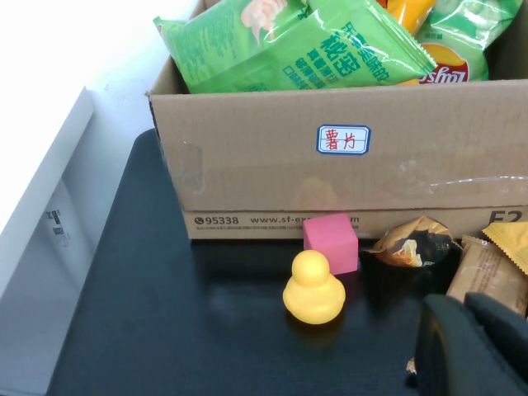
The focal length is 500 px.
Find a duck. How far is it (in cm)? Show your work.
Location: (313, 289)
Edges: (305, 323), (326, 258)
Apparent span = sqrt((326 - 305)**2 + (323 - 258)**2) = 68 px
Real span ~ 5.1 cm
Distance from the camera = focal length * real span / apparent span = 500 * 5.1 / 68 = 37.5 cm
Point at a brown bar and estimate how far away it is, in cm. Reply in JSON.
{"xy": [487, 276], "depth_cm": 36.0}
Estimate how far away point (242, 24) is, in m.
0.355
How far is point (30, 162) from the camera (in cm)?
48.4
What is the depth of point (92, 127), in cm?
63.7
